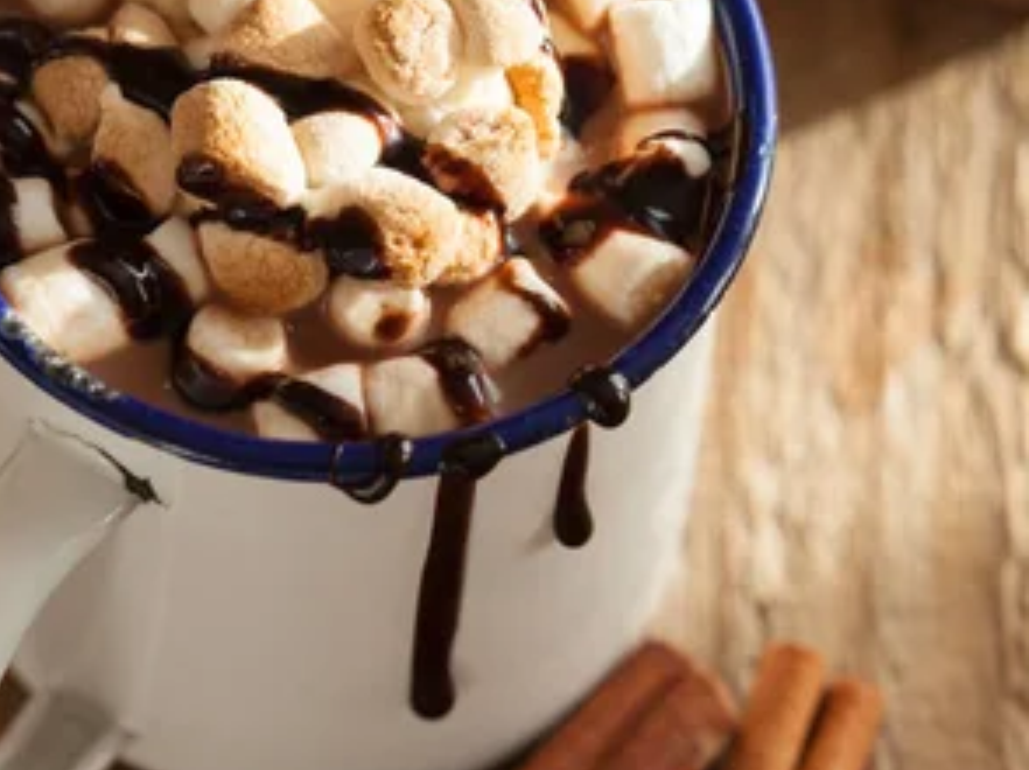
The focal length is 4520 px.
Input: camera to the surface at (22, 127) distance pls
Output: Around 423 millimetres
Input: Checking: how far is the surface at (348, 572) from my camera right now?
Output: Around 423 millimetres
Input: Work out how far the toasted marshmallow at (397, 225) is from the camera's viewpoint.
Output: Around 409 millimetres
Input: Estimate the true distance between the surface at (22, 127) and the toasted marshmallow at (397, 225).
Output: Around 39 millimetres
Input: Is the surface at (999, 145) further back in the scene than the surface at (295, 211)?
Output: Yep
Input: Find the real distance, not the image one, between the surface at (348, 572) and the surface at (999, 145).
Output: Around 127 millimetres
